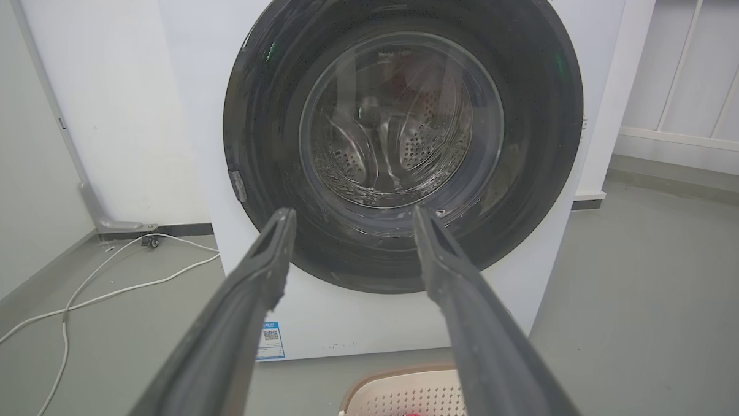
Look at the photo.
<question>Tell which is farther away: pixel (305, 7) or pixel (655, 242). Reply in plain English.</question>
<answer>The farther one is pixel (655, 242).</answer>
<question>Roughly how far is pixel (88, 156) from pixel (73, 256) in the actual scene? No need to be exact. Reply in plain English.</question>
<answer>My estimate is 38 centimeters.</answer>
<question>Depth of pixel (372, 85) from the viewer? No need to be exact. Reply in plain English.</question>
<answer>44 centimeters or so.</answer>
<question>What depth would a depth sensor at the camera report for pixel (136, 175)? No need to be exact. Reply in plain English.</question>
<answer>Somewhere near 101 centimeters.</answer>
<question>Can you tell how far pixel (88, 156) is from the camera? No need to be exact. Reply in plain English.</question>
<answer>Estimated at 96 centimeters.</answer>
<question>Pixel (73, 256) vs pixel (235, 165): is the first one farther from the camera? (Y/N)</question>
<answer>Y.</answer>
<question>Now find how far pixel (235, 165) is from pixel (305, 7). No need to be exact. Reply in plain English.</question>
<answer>Close to 22 centimeters.</answer>
